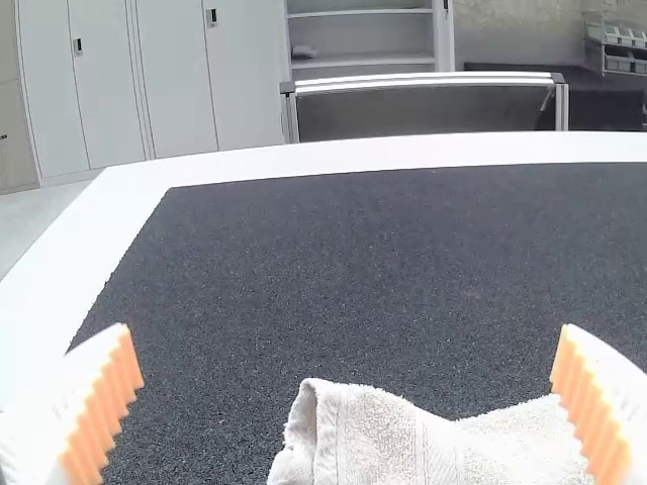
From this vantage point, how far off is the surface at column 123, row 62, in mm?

3329 mm, roughly.

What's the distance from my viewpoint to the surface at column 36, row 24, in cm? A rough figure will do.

310 cm from the camera.

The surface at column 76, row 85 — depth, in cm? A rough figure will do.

I'd say 337 cm.

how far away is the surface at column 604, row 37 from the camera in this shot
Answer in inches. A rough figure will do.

About 140 in from the camera.

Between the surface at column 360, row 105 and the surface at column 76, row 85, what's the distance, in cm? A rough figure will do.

The distance is about 291 cm.

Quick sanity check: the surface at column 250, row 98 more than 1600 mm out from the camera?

yes

